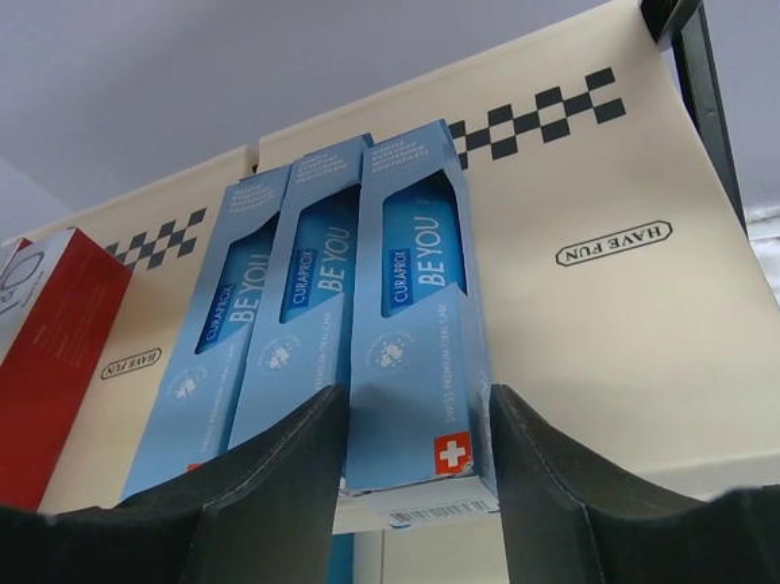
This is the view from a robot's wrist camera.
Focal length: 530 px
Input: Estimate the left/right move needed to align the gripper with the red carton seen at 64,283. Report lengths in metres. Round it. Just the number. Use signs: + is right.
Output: -0.19
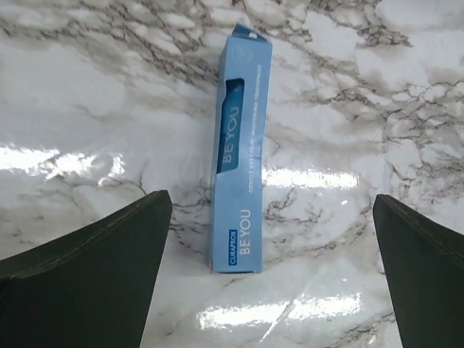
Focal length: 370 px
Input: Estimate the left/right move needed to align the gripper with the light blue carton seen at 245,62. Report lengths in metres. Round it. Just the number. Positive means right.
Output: -0.02
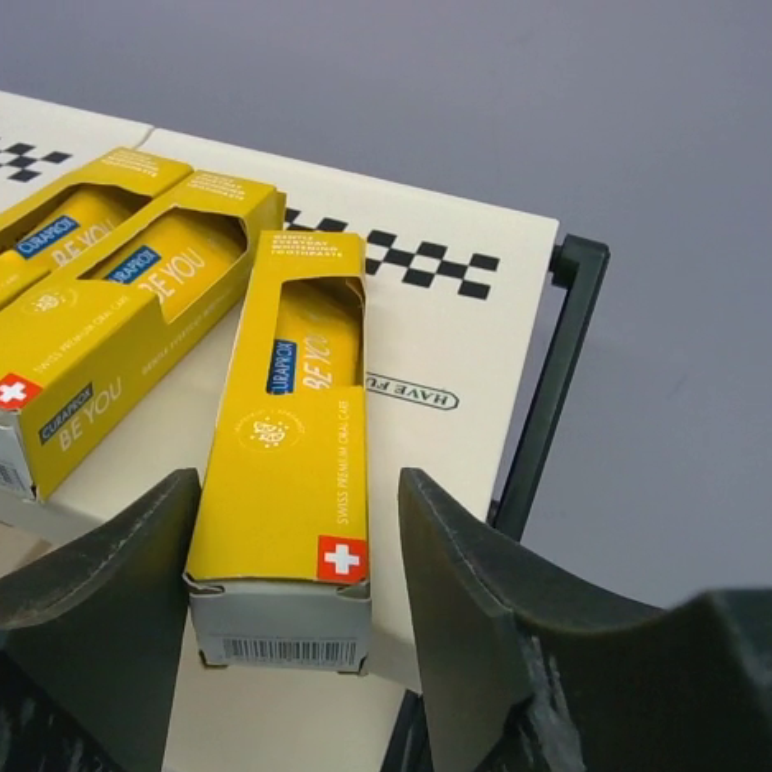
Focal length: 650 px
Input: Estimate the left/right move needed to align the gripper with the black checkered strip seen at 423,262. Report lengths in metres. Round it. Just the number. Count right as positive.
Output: +0.05
